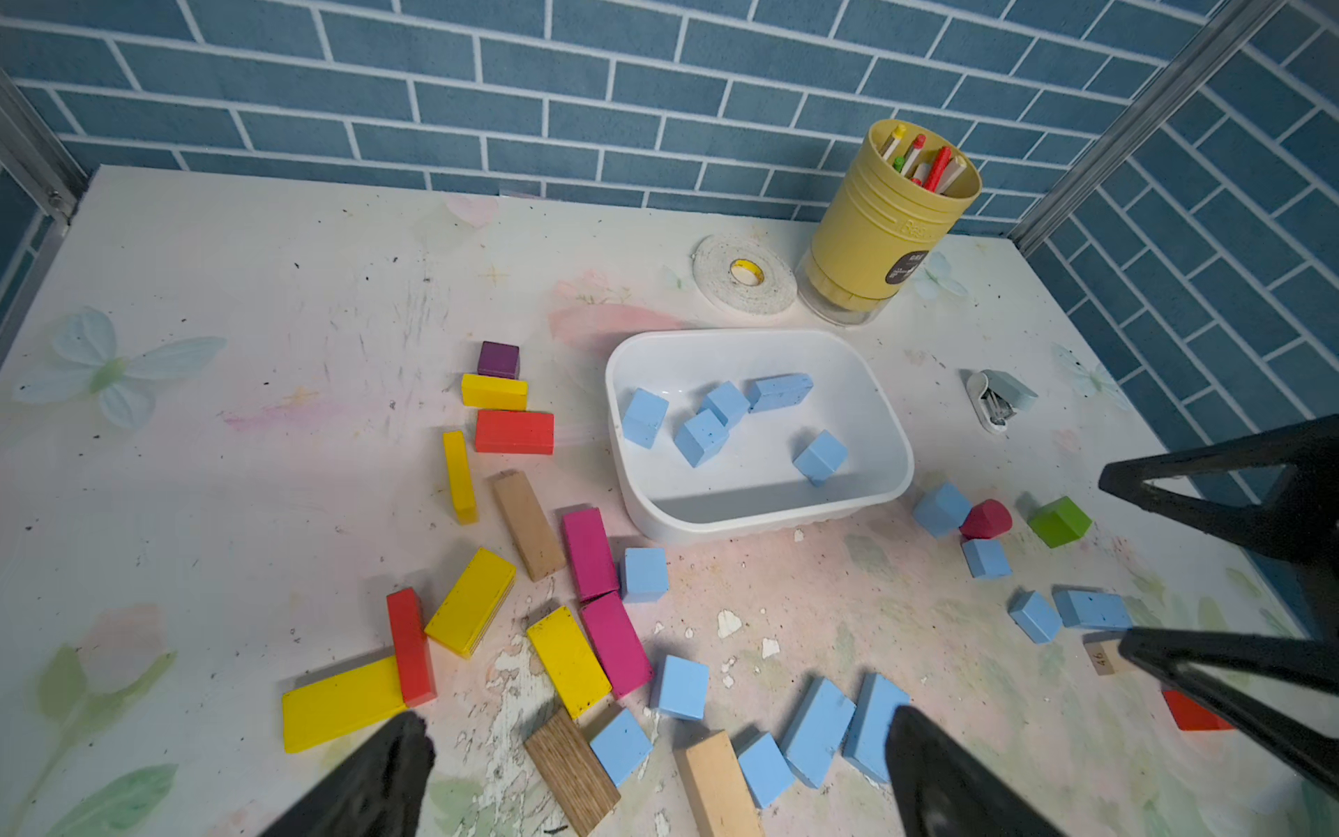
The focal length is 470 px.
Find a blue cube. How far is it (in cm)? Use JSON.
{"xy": [816, 734], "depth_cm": 31.5}
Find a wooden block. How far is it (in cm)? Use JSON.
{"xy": [579, 782], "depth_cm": 27.1}
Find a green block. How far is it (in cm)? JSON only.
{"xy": [1062, 524], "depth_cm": 43.9}
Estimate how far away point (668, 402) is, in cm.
38.7
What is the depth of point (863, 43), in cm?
48.7
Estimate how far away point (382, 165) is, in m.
0.47
